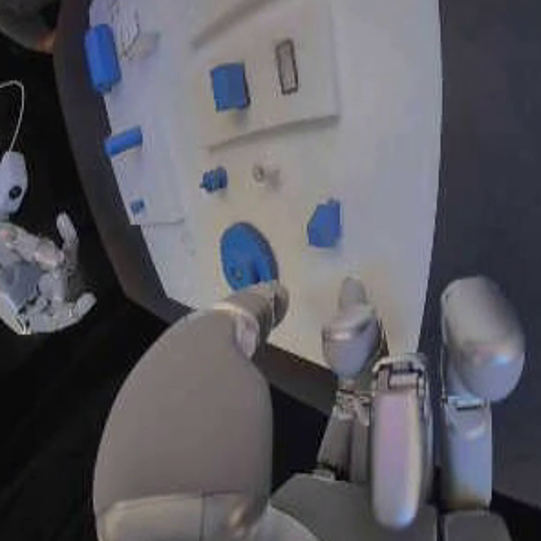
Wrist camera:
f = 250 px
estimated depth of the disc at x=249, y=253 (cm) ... 19.7
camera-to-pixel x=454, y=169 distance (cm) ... 10.1
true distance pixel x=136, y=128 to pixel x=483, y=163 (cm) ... 28.3
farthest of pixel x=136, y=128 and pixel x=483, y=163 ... pixel x=136, y=128
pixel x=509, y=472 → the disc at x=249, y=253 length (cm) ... 26.6
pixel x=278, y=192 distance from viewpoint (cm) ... 17.3
